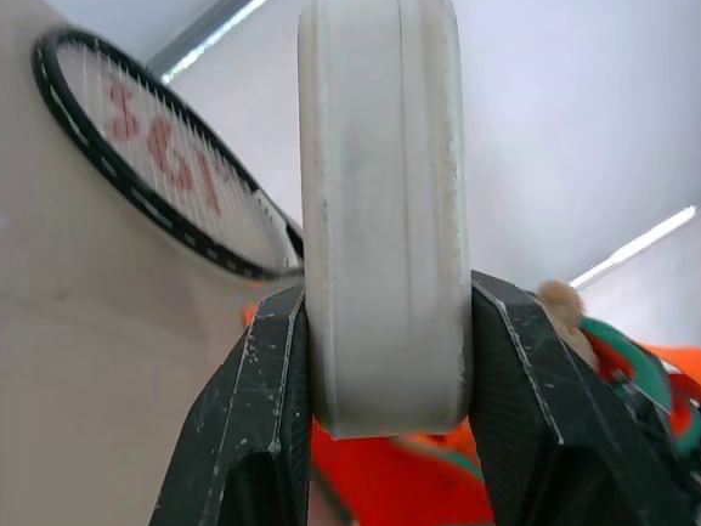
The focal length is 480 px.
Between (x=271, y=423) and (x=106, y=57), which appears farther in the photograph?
(x=106, y=57)

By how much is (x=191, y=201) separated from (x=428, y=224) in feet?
1.517

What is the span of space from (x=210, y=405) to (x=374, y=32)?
7.3 cm

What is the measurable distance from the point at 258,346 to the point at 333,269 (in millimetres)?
19

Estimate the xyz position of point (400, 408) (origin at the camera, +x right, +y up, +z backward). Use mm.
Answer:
(9, -25, -82)

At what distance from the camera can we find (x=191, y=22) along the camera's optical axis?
79.3 cm

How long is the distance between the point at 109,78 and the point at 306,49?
493 millimetres

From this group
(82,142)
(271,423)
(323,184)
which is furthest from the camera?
(82,142)

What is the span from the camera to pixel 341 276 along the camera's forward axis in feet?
0.274

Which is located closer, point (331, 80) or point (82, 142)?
point (331, 80)

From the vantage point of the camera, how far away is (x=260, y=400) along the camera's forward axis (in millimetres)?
64

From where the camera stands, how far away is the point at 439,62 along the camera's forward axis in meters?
0.091

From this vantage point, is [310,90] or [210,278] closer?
[310,90]

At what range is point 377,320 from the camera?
3.27 inches

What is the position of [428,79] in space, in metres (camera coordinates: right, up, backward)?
(0.015, 0.034, -0.090)

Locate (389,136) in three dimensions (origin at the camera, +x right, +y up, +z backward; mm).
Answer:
(7, 23, -88)

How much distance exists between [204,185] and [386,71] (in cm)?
51.1

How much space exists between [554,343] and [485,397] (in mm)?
17

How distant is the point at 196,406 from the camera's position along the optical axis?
0.065 metres

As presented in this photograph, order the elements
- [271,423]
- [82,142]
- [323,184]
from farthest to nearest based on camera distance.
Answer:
[82,142] > [323,184] > [271,423]

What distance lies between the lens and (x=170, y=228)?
15.81 inches

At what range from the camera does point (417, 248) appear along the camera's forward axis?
8.4cm

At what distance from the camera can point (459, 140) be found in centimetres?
8.9
